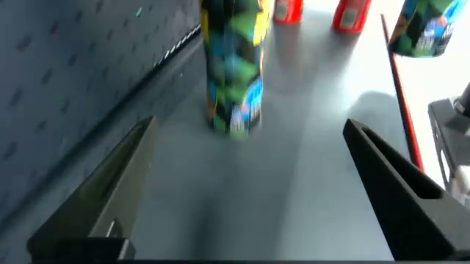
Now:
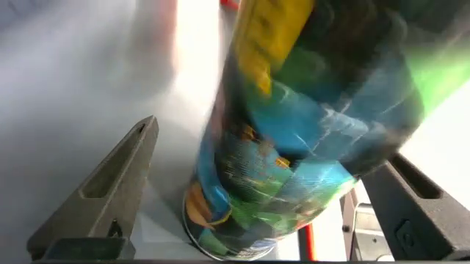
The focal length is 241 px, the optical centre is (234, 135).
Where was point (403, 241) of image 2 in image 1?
on the gripper
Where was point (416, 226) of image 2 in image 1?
on the gripper
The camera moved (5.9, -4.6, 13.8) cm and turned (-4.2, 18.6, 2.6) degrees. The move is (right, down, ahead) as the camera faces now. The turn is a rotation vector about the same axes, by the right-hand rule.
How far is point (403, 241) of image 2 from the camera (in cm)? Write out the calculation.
In image 1: it moves with the camera, so can't triangulate
Estimated depth ≈ 8.2 cm
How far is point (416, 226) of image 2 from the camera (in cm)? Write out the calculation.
In image 1: it moves with the camera, so can't triangulate
Estimated depth ≈ 7.6 cm
